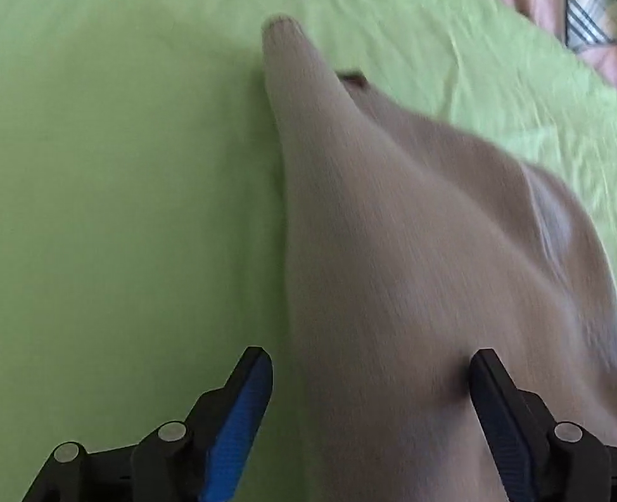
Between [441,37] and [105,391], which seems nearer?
[105,391]

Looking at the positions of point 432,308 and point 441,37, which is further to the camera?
point 441,37

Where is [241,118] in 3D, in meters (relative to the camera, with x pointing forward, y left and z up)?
(0.195, 0.037, 0.069)

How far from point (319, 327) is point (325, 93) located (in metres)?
0.101

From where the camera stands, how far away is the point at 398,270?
12.8 centimetres

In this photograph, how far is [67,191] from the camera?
15.3 centimetres

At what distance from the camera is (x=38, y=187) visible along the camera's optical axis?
0.148 meters

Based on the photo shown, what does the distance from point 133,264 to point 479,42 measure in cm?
33.8

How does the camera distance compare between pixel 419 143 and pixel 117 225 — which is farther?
pixel 419 143

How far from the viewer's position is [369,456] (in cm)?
10.6

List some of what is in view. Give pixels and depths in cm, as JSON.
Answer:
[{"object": "green sheet", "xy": [62, 145], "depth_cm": 15.8}, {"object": "beige knit garment", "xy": [429, 272], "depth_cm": 13.3}]

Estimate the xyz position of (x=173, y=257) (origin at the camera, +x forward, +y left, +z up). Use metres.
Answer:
(0.160, 0.058, -0.003)

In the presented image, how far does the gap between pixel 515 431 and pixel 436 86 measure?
246mm

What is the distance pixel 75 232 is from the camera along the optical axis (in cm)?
14.9

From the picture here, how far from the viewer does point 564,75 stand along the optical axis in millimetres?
338

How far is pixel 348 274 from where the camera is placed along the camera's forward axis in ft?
0.424

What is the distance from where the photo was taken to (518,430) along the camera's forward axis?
2.87 inches

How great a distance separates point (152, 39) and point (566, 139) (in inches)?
14.45
